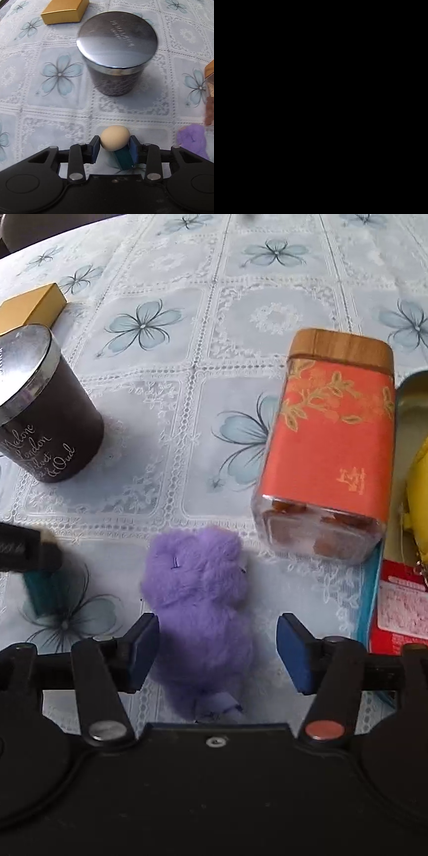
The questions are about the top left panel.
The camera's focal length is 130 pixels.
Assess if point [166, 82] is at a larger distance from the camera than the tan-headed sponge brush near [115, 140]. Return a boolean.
True
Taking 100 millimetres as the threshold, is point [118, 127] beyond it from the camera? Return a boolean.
True
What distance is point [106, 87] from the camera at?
16.4 centimetres
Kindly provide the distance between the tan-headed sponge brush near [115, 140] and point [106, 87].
6.6 centimetres
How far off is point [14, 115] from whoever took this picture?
19.5 centimetres
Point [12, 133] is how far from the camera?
18.8 centimetres
